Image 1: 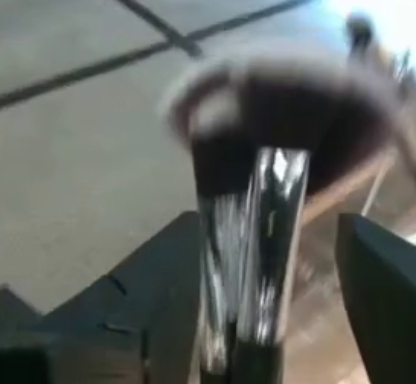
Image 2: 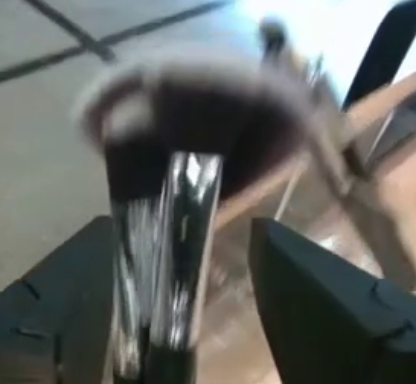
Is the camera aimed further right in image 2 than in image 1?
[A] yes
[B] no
[A] yes
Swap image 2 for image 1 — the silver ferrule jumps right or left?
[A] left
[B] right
[B] right
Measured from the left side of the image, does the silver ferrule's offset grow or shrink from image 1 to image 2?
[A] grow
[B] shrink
[B] shrink
